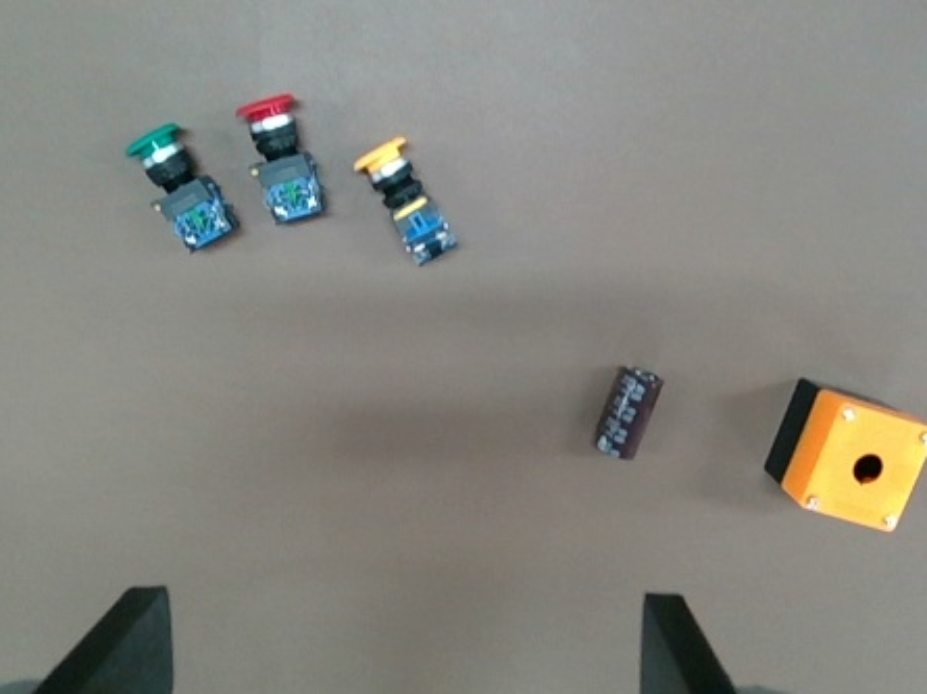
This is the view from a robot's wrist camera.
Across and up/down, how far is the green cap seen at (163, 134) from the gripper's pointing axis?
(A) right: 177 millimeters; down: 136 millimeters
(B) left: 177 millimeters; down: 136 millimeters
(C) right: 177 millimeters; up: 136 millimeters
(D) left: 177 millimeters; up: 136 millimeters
D
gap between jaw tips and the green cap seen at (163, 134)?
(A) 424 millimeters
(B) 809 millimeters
A
